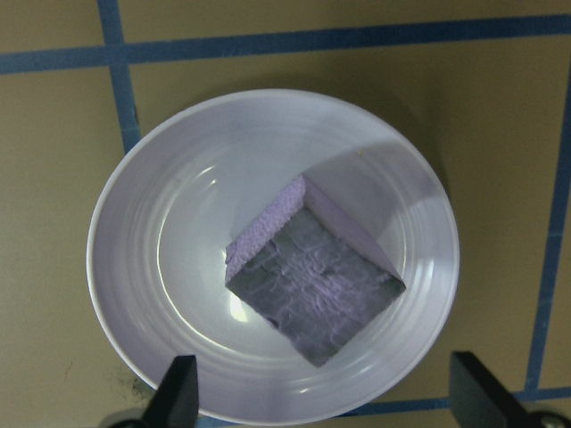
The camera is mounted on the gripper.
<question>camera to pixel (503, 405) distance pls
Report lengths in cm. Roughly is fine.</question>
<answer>The distance from the camera to pixel (503, 405) is 11 cm.</answer>
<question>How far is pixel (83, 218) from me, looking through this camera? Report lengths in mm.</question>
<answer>The distance from the camera to pixel (83, 218) is 232 mm.</answer>
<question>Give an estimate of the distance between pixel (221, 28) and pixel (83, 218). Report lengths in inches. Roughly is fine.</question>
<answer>Straight-line distance, pixel (221, 28) to pixel (83, 218): 5 in.</answer>
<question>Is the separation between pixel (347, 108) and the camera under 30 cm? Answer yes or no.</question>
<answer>Yes.</answer>
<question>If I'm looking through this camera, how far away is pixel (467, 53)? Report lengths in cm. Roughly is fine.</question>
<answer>Measured from the camera, pixel (467, 53) is 21 cm away.</answer>
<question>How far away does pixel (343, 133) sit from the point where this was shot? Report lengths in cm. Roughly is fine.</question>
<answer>The camera sees pixel (343, 133) at a depth of 21 cm.</answer>
